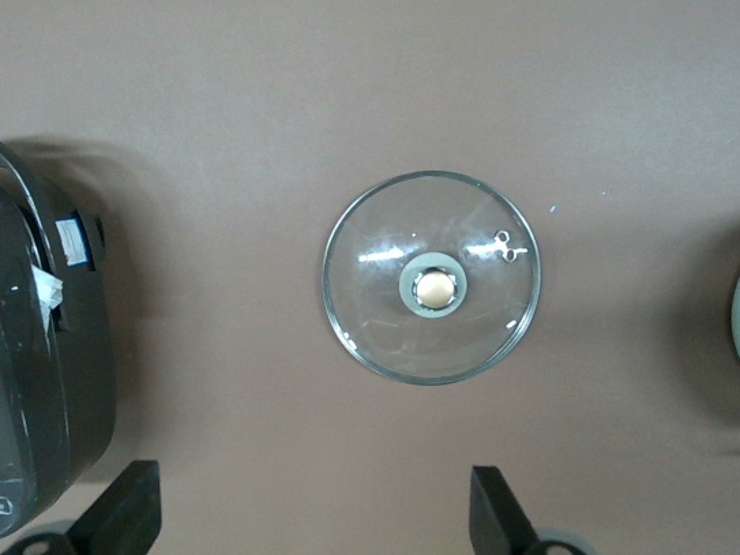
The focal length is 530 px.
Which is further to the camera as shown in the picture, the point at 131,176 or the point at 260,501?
the point at 260,501

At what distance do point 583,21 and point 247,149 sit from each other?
37.3 centimetres

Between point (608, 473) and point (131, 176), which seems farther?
point (608, 473)

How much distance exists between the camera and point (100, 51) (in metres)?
0.562

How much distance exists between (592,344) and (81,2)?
0.671m

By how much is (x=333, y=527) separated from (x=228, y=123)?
1.629 feet

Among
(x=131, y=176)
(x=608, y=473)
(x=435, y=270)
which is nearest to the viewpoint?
(x=435, y=270)

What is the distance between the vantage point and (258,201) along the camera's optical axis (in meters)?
0.586

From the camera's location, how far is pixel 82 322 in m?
0.504

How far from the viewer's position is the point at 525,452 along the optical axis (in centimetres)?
62.6

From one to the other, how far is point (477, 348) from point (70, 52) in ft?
1.817

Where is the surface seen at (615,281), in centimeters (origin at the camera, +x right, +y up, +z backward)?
(27.1, -0.5, -59.3)

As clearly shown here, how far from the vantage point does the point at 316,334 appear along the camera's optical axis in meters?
0.609

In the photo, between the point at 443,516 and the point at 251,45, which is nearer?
the point at 251,45

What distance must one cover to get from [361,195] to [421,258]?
0.312 feet

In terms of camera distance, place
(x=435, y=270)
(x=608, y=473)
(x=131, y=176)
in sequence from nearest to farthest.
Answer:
(x=435, y=270)
(x=131, y=176)
(x=608, y=473)

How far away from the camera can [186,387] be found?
621mm

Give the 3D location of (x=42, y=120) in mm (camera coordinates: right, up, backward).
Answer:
(-364, 174, -574)

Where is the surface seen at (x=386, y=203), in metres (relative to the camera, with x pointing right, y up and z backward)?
(0.017, 0.080, -0.582)

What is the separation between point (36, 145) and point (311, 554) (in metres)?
0.588

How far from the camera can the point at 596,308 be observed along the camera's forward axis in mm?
598

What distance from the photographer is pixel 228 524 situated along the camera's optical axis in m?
0.649

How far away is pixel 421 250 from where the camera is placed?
23.16 inches
